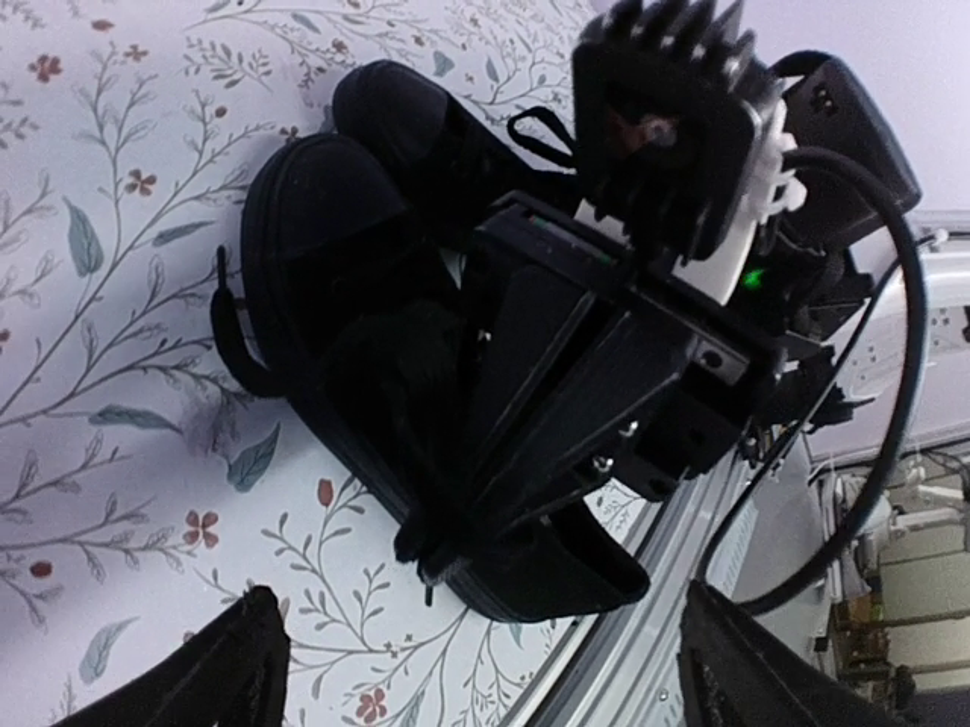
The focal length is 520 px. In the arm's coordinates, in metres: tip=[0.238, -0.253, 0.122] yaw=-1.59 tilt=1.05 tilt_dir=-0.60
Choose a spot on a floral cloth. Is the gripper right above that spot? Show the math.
Floral cloth: at (159, 491)
Where the gripper would land: (267, 574)
Offset right in the picture ~ -0.045 m
Offset up in the picture ~ 0.026 m
Picture right, in the arm's axes = (cos(yaw), sin(yaw)) = (cos(-1.59), sin(-1.59)) = (-0.019, -1.000)
Picture up, in the arm's axes = (-sin(yaw), cos(yaw)) = (1.000, -0.019)
Move = offset right * picture right + offset up * picture up = -0.045 * (-0.019, -1.000) + 0.026 * (1.000, -0.019) = (0.027, 0.045) m
Goal = tip + move = (0.238, -0.253) + (0.027, 0.045) = (0.265, -0.208) m
Length of the move = sqrt(0.027**2 + 0.045**2) = 0.052 m
Lined up (within 0.02 m)? 0.052 >= 0.02, so no
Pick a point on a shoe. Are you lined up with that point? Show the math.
Shoe: at (352, 296)
Where the gripper would land: (267, 574)
Offset right in the picture ~ 0.007 m
Offset up in the picture ~ 0.103 m
Picture right, in the arm's axes = (cos(yaw), sin(yaw)) = (cos(-1.59), sin(-1.59)) = (-0.019, -1.000)
Picture up, in the arm's axes = (-sin(yaw), cos(yaw)) = (1.000, -0.019)
Move = offset right * picture right + offset up * picture up = 0.007 * (-0.019, -1.000) + 0.103 * (1.000, -0.019) = (0.103, -0.009) m
Goal = tip + move = (0.238, -0.253) + (0.103, -0.009) = (0.341, -0.262) m
Length of the move = sqrt(0.103**2 + (-0.009)**2) = 0.103 m
Lined up (within 0.02 m)? 0.103 >= 0.02, so no
